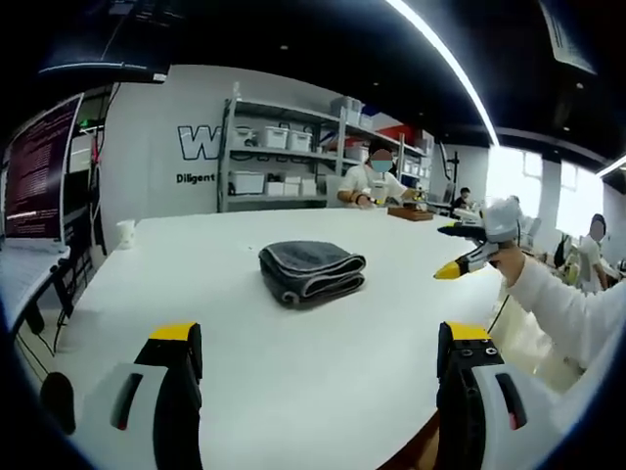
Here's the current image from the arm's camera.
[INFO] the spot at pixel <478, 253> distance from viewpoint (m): 0.29
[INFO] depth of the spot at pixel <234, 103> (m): 1.72
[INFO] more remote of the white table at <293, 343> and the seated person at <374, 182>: seated person
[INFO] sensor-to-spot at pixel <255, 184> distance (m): 2.43
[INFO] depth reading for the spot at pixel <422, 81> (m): 2.39
